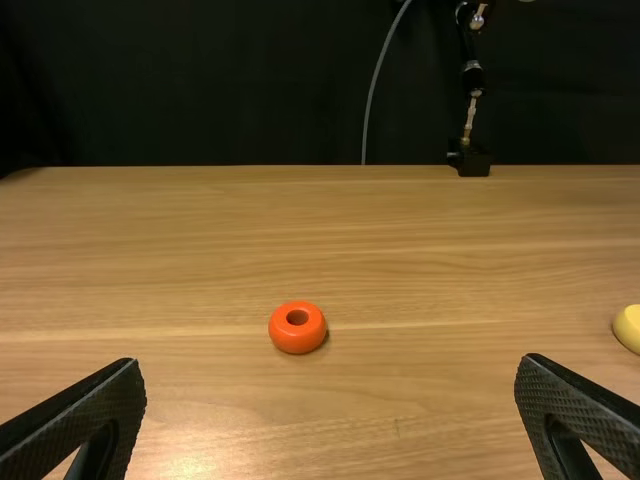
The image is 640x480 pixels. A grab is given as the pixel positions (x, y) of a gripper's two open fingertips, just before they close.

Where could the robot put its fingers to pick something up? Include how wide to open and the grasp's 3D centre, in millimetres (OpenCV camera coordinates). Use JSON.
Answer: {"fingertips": [[255, 335], [338, 332]], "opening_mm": 63, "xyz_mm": [-20, 74, 299]}

